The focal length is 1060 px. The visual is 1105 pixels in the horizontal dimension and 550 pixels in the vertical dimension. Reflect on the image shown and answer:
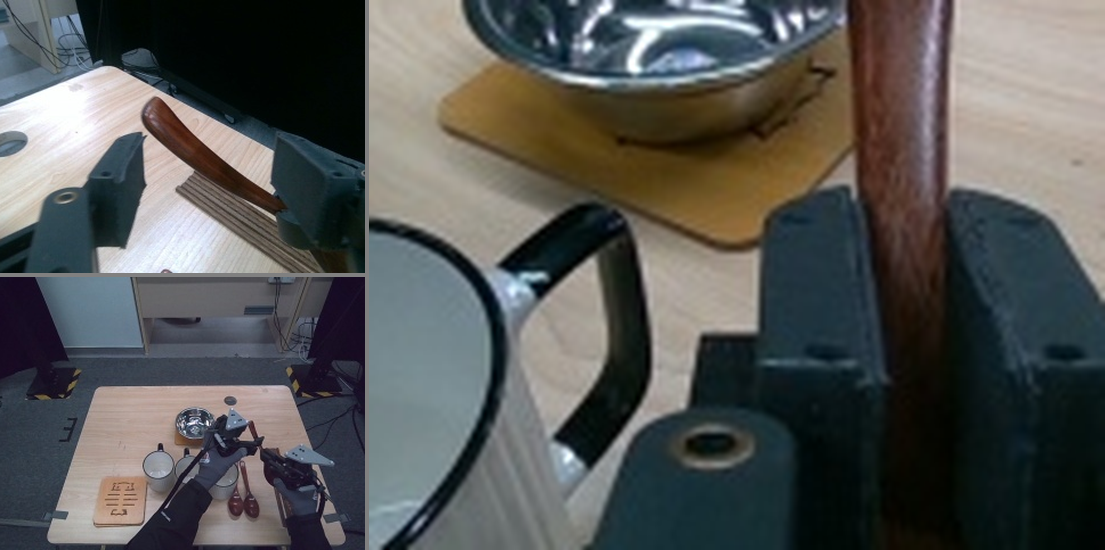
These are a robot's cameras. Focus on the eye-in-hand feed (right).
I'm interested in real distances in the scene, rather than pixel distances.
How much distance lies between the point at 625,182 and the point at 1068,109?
15.3cm

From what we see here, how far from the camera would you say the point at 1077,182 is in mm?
330

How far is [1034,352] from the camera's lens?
7.5 cm

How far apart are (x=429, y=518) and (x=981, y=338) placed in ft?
0.32

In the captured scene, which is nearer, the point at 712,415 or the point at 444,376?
the point at 712,415

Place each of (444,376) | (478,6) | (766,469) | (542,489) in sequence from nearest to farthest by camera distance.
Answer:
(766,469) → (542,489) → (444,376) → (478,6)

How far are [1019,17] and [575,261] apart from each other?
254 mm

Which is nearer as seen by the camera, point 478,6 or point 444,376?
point 444,376

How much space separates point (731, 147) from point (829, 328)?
277mm

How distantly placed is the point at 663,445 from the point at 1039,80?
0.33 metres

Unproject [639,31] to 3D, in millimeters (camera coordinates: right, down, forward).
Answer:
(-35, -89, 383)

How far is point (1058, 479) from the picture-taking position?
75 millimetres

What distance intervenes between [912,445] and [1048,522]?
0.02 meters

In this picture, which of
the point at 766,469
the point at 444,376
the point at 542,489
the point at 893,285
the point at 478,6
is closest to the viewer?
the point at 766,469

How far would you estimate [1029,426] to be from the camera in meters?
0.07

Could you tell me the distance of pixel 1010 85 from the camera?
37.0 centimetres

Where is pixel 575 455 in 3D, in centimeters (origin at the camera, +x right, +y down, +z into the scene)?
(-3.6, 4.1, 24.7)

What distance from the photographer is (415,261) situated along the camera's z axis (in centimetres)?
19.4

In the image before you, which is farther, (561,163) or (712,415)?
(561,163)

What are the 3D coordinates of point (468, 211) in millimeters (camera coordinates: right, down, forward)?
(-86, -21, 347)

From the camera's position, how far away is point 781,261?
8.9cm

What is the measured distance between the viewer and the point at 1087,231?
31.5cm

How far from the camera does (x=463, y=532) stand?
16.0cm
